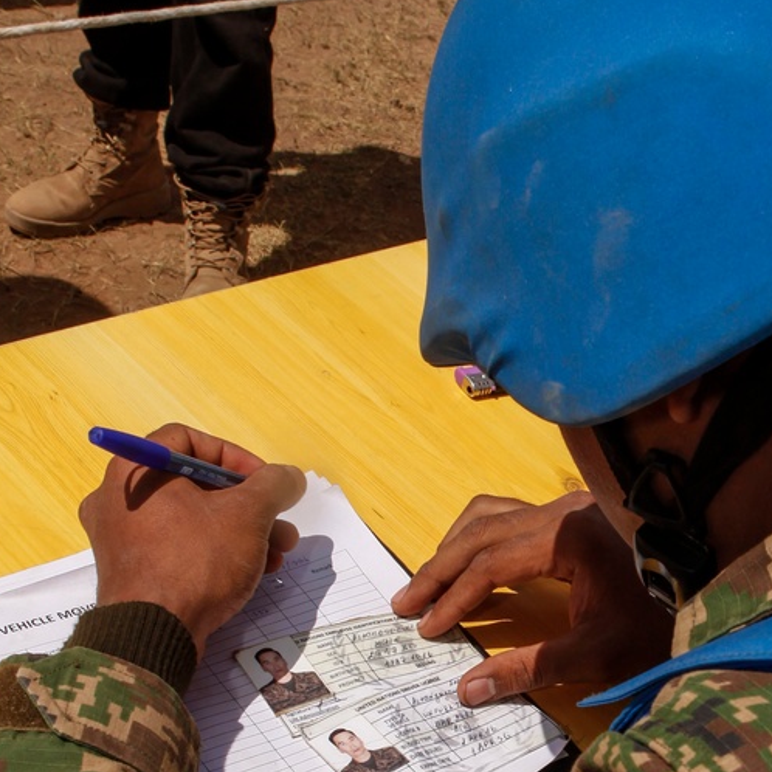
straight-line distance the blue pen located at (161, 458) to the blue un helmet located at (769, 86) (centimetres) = 44
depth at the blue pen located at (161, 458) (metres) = 1.04
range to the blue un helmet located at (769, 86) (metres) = 0.74
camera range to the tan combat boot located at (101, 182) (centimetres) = 230
